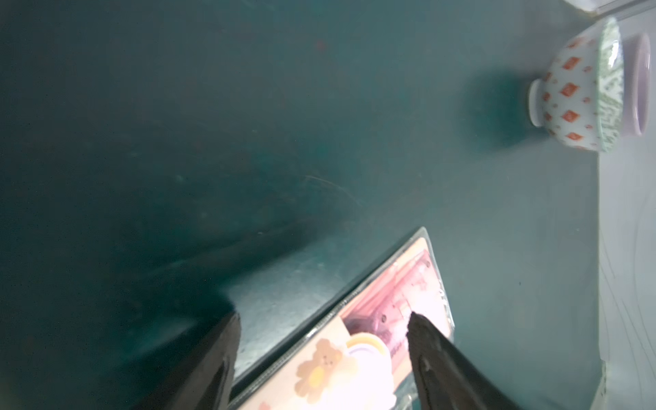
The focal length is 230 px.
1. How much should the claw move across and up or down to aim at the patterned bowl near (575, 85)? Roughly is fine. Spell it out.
Right by nine inches, then up by three inches.
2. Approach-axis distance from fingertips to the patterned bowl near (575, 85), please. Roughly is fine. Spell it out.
Six inches.
